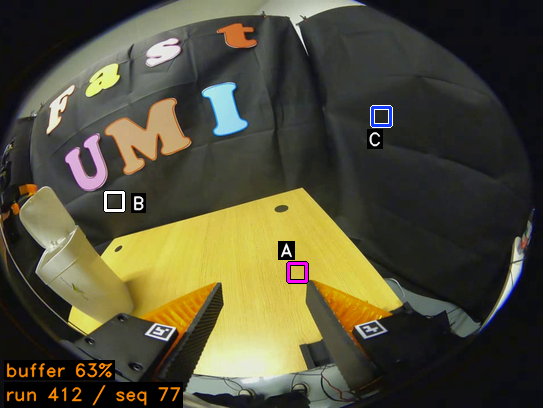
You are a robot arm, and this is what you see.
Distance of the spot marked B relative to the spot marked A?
93.5 cm
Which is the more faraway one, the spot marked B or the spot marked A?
The spot marked B
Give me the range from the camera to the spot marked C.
64.3 cm
